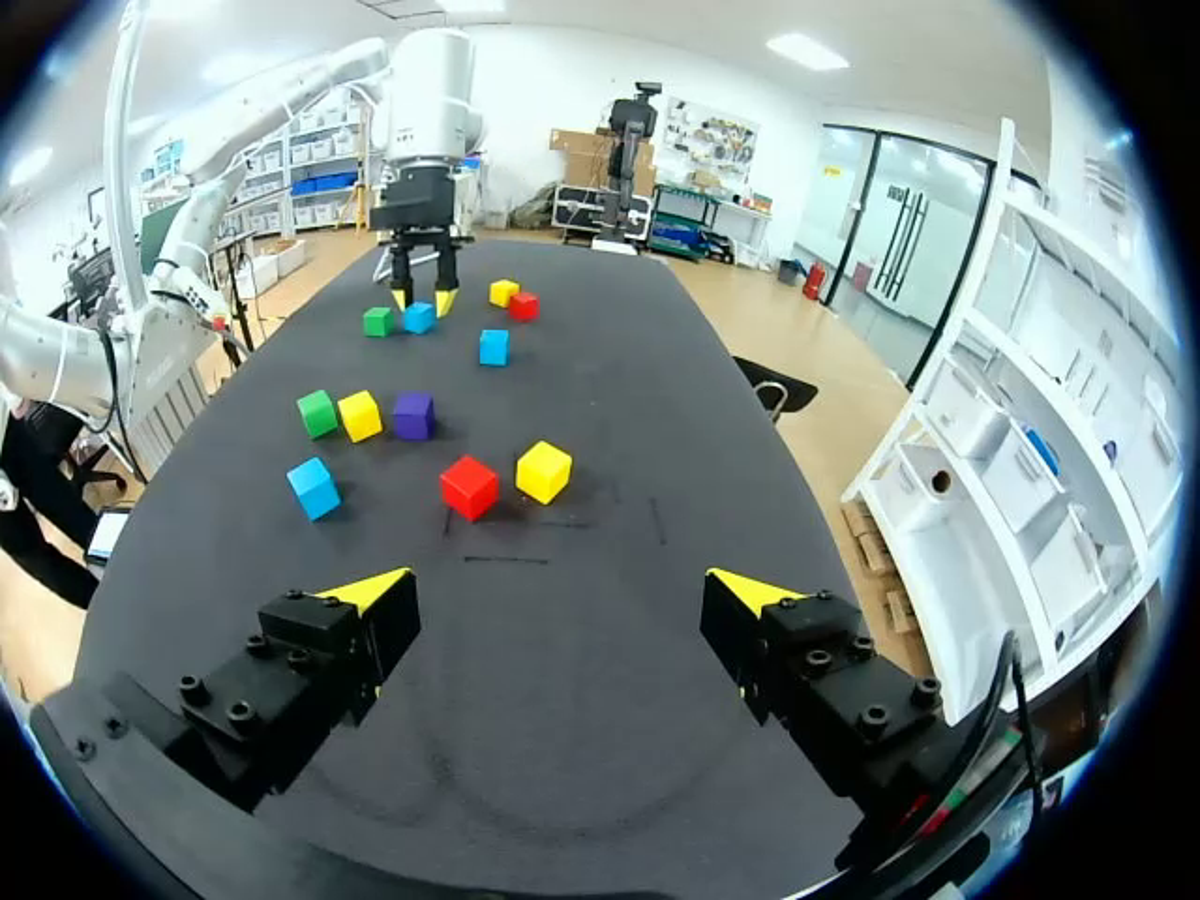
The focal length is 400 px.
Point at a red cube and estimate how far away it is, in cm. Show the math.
Position in the image: (469, 482)
Opposite edges: (450, 466), (491, 507)
Apparent span = sqrt((491 - 450)**2 + (507 - 466)**2) = 58 px
Real span ~ 4.3 cm
Distance = focal length * real span / apparent span = 400 * 4.3 / 58 = 29.7 cm
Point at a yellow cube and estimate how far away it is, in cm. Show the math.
Position in the image: (544, 469)
Opposite edges: (528, 495), (556, 448)
Apparent span = sqrt((556 - 528)**2 + (495 - 448)**2) = 55 px
Real span ~ 4.2 cm
Distance = focal length * real span / apparent span = 400 * 4.2 / 55 = 30.5 cm
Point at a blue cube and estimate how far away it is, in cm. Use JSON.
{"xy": [310, 479], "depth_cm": 24.5}
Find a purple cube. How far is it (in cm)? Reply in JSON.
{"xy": [415, 407], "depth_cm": 32.2}
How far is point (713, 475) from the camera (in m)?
0.354
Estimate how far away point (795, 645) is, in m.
0.061
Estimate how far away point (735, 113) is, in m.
3.146
